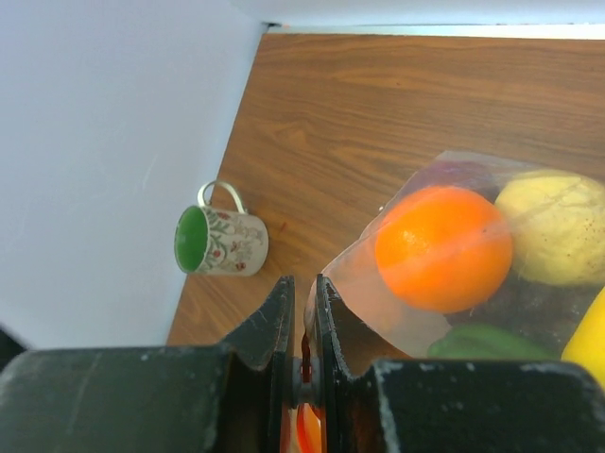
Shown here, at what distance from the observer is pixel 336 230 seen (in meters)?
0.497

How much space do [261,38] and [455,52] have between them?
39.8 cm

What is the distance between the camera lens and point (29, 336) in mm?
656

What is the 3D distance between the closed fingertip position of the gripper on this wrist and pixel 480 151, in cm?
29.9

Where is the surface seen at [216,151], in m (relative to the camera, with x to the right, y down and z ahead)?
(-0.187, -0.161, 0.740)

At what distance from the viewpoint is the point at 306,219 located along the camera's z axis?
53.8cm

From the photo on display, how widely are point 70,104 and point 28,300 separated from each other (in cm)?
34.2

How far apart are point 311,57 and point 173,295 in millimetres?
564

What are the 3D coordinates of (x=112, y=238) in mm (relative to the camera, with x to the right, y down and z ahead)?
(-365, 11, 680)

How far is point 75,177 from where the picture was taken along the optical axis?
0.605m

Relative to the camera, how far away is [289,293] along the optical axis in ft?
0.380

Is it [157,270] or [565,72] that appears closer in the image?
[565,72]

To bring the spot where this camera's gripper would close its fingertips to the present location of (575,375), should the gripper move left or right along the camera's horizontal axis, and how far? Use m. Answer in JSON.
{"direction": "right", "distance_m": 0.025}

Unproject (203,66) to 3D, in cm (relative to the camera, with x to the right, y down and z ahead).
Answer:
(-19.2, -30.0, 66.7)

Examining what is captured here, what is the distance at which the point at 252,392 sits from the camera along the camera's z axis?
4.6 cm

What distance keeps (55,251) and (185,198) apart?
0.241 metres

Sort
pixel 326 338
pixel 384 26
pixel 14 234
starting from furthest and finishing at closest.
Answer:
pixel 14 234
pixel 384 26
pixel 326 338

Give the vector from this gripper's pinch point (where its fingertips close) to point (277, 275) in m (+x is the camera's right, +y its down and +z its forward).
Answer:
(-0.049, 0.048, 0.423)

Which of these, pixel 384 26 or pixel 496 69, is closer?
pixel 496 69

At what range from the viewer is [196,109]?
2.259 feet

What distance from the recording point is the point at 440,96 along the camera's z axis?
40.9 cm

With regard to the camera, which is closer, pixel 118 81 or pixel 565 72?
pixel 565 72

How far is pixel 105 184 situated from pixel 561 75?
25.94 inches

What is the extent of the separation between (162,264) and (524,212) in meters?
0.693

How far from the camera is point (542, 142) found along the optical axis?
334mm

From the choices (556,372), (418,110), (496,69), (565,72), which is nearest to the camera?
(556,372)

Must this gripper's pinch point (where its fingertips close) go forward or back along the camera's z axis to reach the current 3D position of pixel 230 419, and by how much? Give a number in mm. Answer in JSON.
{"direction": "back", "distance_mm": 113}
